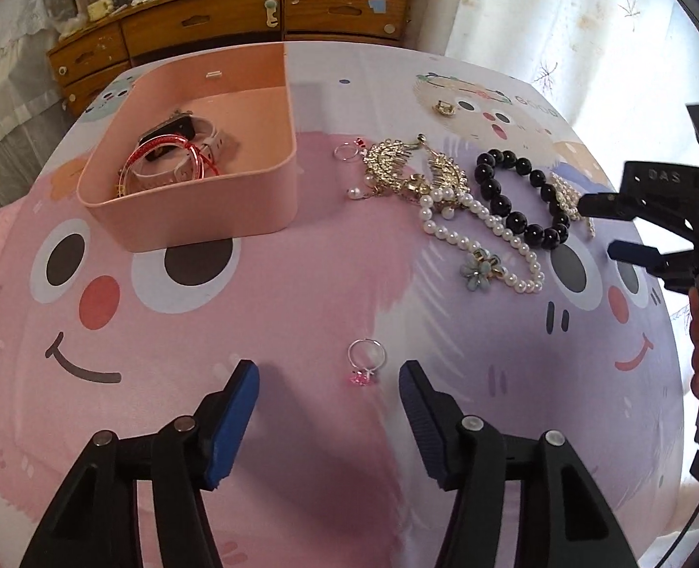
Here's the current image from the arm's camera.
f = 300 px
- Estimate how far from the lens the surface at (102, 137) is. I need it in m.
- 0.125 m
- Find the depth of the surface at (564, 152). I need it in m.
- 0.259 m
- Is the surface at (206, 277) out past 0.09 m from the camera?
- Yes
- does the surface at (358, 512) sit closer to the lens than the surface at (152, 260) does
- Yes
